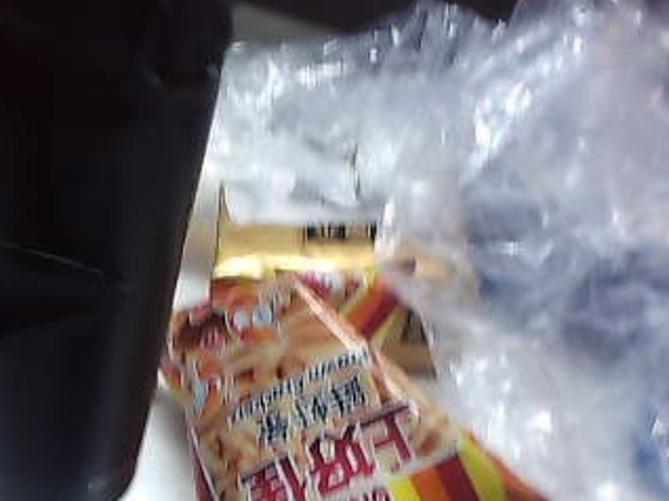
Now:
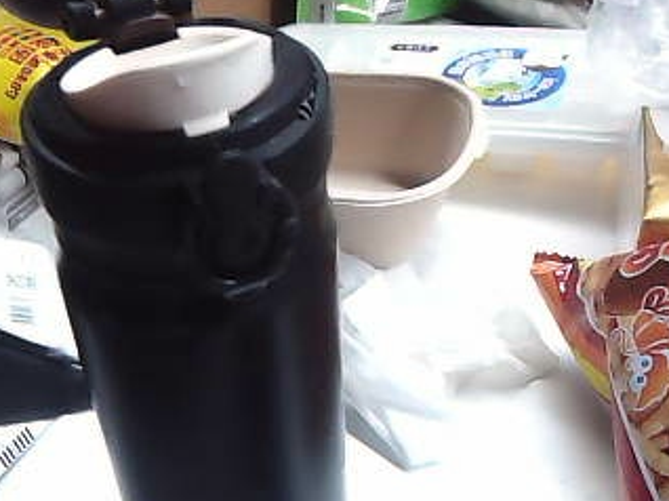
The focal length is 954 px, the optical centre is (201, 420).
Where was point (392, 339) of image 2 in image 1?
hidden
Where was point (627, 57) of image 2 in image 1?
hidden
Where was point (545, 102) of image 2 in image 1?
hidden
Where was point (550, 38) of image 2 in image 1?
hidden
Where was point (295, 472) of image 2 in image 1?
moved
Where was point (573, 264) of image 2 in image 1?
hidden
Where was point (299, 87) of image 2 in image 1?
moved
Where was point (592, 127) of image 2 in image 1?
hidden
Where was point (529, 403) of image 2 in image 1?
hidden
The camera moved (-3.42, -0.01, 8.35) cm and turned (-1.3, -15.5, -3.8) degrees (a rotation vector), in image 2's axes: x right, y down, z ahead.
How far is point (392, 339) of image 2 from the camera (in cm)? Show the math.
Match in image 1: hidden, so can't triangulate
Depth by eye ≈ 38.7 cm
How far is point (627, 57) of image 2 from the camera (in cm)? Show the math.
Match in image 1: hidden, so can't triangulate
Depth by eye ≈ 42.4 cm
